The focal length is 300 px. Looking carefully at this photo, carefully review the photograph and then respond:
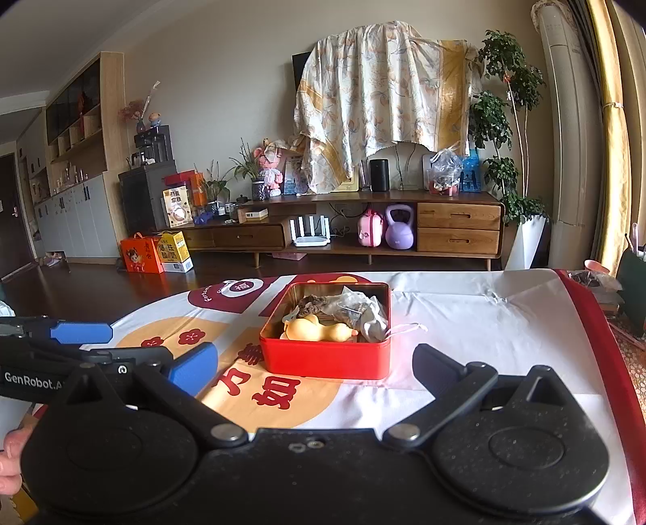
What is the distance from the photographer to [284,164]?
200.7 centimetres

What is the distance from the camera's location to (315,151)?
1.767 meters

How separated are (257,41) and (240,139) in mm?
794

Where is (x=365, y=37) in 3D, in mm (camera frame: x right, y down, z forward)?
(294, -1450, 1397)

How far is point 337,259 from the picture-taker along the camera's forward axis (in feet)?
6.731

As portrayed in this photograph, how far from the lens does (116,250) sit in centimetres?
251.3

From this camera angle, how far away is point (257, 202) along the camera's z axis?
1.910m

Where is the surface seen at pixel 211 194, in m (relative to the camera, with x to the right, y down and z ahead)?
(-0.849, -0.654, 2.267)

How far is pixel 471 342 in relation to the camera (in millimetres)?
416

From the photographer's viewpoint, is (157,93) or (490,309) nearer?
(490,309)

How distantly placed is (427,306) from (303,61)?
1.811m

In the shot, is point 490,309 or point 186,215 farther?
point 186,215

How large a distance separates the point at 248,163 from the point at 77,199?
7.324 feet

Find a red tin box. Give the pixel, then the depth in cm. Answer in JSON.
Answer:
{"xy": [327, 360], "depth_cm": 37.7}

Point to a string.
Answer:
[407, 328]

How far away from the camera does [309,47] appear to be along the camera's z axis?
1.592m

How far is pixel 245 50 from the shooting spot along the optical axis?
1.718m

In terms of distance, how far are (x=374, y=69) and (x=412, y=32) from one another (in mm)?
383

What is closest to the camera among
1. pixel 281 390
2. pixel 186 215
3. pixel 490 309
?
pixel 281 390

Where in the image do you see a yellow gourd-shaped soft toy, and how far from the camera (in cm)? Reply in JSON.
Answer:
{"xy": [319, 330], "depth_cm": 42.1}
